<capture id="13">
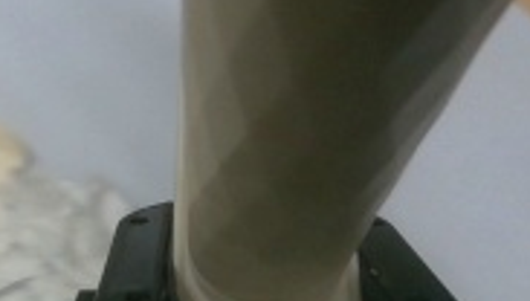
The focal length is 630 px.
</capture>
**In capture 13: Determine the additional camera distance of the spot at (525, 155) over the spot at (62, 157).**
5.3 cm

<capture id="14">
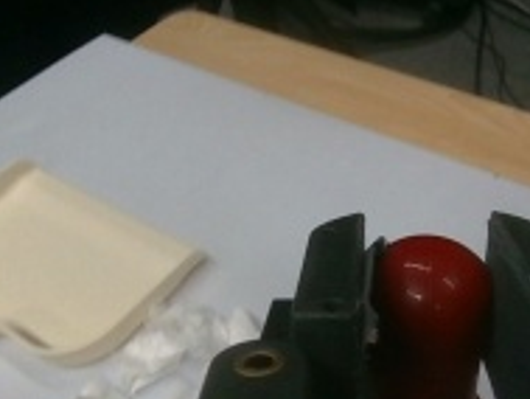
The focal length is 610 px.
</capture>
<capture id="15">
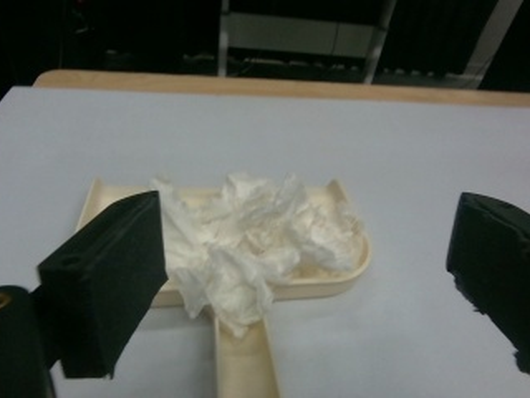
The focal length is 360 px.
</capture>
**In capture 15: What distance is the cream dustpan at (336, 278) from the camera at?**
21.4 cm

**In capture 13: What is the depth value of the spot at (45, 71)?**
24.2 cm

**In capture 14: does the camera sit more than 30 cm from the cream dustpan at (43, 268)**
yes

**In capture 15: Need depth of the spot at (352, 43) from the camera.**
167.0 cm

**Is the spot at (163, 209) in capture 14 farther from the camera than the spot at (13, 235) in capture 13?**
yes

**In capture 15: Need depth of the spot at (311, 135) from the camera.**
35.5 cm

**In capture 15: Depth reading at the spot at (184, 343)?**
18.0 cm

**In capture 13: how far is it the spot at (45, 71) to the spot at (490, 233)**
18.4 cm

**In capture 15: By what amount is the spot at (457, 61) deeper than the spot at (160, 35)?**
62.4 cm

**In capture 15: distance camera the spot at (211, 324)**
19.0 cm

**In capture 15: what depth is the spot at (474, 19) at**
205.6 cm

